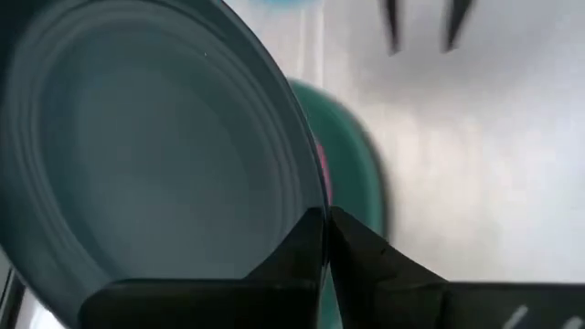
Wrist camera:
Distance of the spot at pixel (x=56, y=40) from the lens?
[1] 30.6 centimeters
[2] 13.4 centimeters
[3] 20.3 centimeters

[2] 13.4 centimeters

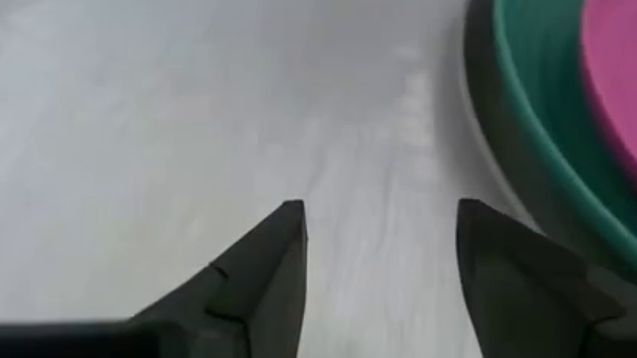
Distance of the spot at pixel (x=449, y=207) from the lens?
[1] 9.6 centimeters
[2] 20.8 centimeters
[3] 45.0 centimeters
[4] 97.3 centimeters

[2] 20.8 centimeters

